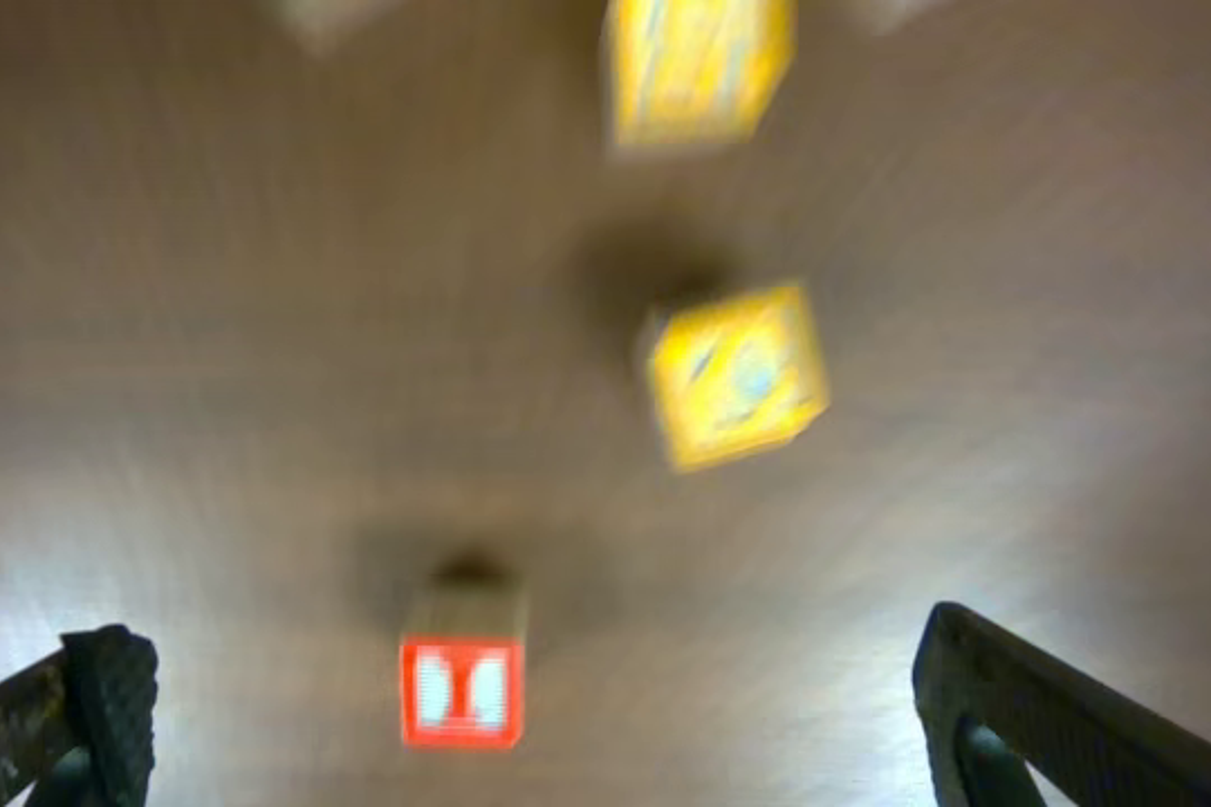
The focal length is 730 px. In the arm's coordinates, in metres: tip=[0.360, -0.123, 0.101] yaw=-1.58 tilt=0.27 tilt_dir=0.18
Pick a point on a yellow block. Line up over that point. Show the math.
Yellow block: pixel (738, 373)
Going straight down, the gripper lands at: (529, 448)
Gap right in the image ≈ 0.049 m
Gap up in the image ≈ 0.027 m
Image right, in the arm's axes = (cos(yaw), sin(yaw)) = (cos(-1.58), sin(-1.58)) = (-0.009, -1.000)
Image up, in the arm's axes = (-sin(yaw), cos(yaw)) = (1.000, -0.009)
Move = gap right * image right + gap up * image up = 0.049 * (-0.009, -1.000) + 0.027 * (1.000, -0.009) = (0.027, -0.049) m
Target = tip + move = (0.360, -0.123) + (0.027, -0.049) = (0.387, -0.172) m
Distance to move = sqrt(0.027^2 + (-0.049)^2) = 0.056 m
Already lined up (within 0.02 m)? 0.056 >= 0.02, so no
